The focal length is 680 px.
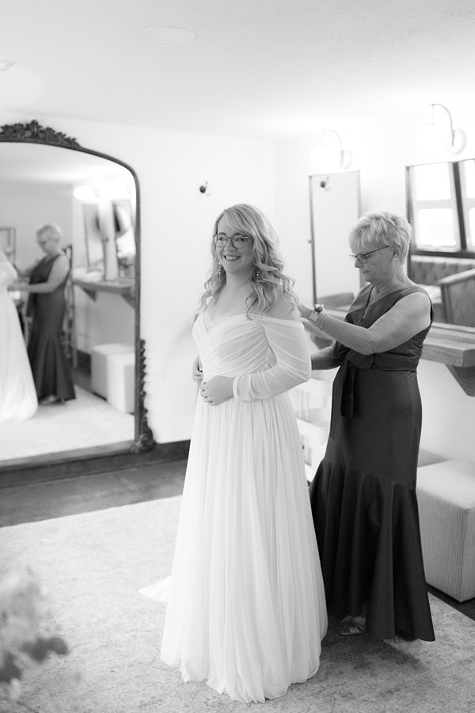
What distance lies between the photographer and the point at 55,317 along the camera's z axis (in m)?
4.20

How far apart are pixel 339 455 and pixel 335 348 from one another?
1.32 ft

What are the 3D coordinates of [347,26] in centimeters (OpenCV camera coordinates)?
(37, -111, 227)

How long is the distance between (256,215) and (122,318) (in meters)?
2.49

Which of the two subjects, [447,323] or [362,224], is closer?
[362,224]

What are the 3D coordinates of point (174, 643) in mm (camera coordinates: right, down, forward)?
(-214, 977, 2307)

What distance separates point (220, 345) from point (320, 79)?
1484 millimetres

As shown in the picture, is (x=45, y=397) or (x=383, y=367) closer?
(x=383, y=367)

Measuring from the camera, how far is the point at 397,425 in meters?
2.39

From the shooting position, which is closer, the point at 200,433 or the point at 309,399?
the point at 200,433

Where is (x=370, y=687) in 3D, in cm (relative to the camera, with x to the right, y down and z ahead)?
(44, 109, 223)

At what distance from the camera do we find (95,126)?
4.19m

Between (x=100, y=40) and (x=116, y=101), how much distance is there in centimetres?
113

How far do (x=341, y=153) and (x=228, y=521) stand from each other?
2.75m

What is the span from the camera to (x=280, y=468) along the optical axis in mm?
2182

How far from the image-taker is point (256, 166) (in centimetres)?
482

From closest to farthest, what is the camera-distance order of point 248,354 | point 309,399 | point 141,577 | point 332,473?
point 248,354
point 332,473
point 141,577
point 309,399

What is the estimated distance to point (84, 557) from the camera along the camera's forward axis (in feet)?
10.5

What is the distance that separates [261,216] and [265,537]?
1014mm

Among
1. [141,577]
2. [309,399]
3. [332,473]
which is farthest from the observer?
[309,399]

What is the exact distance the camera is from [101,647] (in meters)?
2.46

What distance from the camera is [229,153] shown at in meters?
4.69

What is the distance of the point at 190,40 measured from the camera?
7.99 ft
